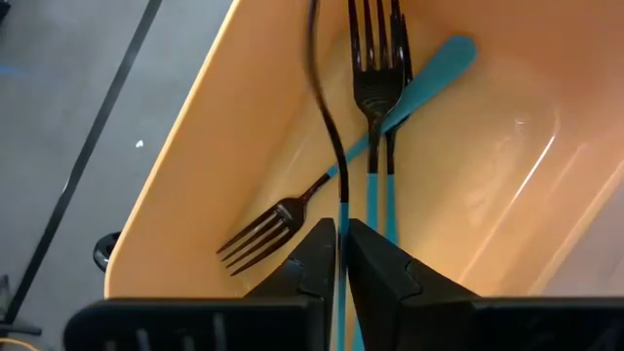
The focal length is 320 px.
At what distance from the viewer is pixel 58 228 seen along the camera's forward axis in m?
1.587

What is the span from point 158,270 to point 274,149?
83mm

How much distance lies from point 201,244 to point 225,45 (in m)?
0.098

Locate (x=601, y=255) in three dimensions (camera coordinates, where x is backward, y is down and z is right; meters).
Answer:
(-0.136, 0.034, 0.125)

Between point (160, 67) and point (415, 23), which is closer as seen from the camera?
point (415, 23)

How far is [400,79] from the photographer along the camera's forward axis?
6.12 inches

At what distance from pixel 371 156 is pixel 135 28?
1719mm

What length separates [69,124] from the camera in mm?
1601

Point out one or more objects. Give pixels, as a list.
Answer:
- teal-handled fork (340, 211)

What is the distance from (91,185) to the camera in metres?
1.523

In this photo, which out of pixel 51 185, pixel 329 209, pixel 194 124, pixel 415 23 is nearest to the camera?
pixel 194 124

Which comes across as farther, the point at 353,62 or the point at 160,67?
the point at 160,67

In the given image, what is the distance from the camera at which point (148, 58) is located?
4.704ft

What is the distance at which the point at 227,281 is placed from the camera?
0.567ft

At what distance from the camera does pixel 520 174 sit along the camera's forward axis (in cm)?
14.7

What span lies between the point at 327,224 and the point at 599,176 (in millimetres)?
95

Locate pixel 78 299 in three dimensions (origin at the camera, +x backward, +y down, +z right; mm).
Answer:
(-1513, 589, -1141)

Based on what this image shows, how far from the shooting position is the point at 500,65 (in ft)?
0.486
